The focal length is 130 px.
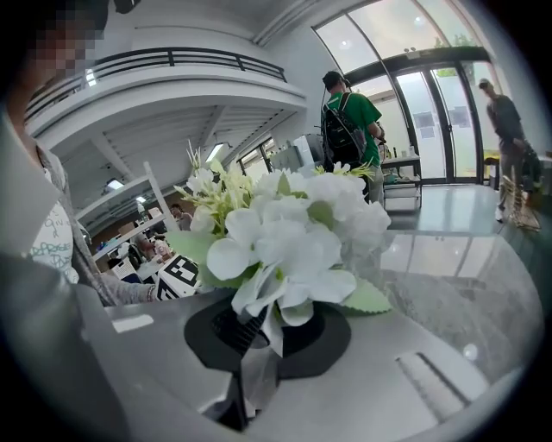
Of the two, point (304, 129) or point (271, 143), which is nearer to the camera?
point (304, 129)

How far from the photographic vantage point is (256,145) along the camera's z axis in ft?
14.273

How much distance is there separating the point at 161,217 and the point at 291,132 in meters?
3.486

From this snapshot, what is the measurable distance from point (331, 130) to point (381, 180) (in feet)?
1.927

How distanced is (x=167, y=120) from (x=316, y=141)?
3040 mm

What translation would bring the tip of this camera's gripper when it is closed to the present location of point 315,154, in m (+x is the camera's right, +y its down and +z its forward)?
(0.973, -1.502, 2.668)

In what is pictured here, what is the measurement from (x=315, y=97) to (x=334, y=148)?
2.573 metres

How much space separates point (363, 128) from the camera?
76.4cm

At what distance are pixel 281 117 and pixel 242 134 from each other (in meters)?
1.319

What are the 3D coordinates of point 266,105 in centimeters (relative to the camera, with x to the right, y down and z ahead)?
(-12.2, -206.9, 199.9)

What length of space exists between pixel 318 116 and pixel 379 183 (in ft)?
8.476

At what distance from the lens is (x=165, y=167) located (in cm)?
299.8

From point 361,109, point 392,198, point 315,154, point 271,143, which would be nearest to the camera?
point 361,109

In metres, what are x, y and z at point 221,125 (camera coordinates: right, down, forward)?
(-1.198, -2.088, 2.517)

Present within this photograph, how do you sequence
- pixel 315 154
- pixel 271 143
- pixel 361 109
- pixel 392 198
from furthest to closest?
1. pixel 271 143
2. pixel 315 154
3. pixel 392 198
4. pixel 361 109

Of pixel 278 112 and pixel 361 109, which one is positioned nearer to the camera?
pixel 361 109

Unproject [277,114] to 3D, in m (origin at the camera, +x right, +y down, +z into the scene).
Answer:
(0.104, -2.799, 3.033)

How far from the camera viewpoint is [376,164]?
0.843 m

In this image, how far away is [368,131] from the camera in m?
0.769

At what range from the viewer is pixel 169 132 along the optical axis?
1777mm

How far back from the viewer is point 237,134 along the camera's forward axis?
3448mm

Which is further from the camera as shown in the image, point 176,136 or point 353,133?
point 176,136

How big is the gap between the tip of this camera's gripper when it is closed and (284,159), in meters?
3.481

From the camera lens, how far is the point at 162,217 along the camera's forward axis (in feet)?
3.438

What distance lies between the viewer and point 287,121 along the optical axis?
3053 millimetres

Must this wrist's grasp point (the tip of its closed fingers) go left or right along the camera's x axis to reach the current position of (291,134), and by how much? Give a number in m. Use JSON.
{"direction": "right", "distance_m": 0.507}
